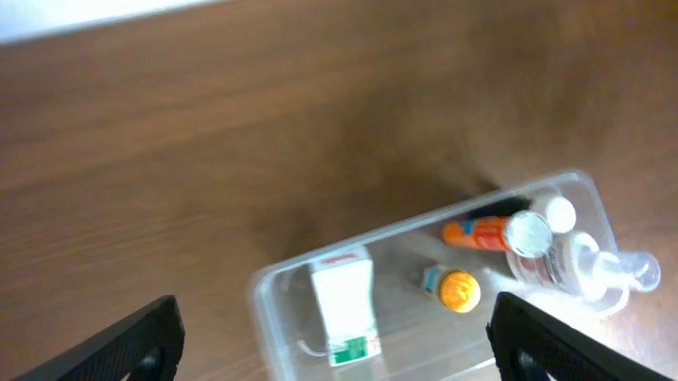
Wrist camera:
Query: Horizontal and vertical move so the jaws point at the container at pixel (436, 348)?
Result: Right 10.8 centimetres, then down 25.3 centimetres
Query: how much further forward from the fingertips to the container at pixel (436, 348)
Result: 19.5 centimetres
